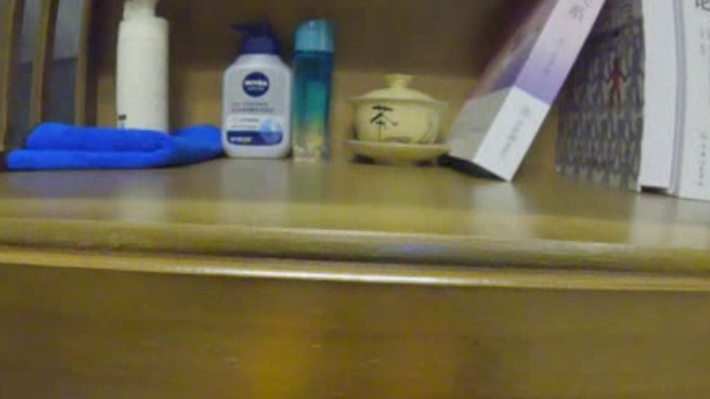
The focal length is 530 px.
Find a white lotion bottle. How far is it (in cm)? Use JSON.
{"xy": [258, 96], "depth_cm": 44.8}
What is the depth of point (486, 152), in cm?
33.1
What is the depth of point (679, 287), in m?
0.112
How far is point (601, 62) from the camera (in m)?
0.364
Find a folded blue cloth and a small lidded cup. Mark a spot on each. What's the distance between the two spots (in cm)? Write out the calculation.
Folded blue cloth: pixel (113, 145), depth ≈ 34.4 cm
Small lidded cup: pixel (398, 116), depth ≈ 42.0 cm
Difference in the image plane ≈ 21.6 cm
Depth difference = 42.0 − 34.4 = 7.6 cm
Straight-line distance = √(difference in the image plane² + depth difference²) = √(21.6² + 7.6²) = 22.9 cm
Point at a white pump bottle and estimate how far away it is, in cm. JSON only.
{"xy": [144, 52], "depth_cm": 41.8}
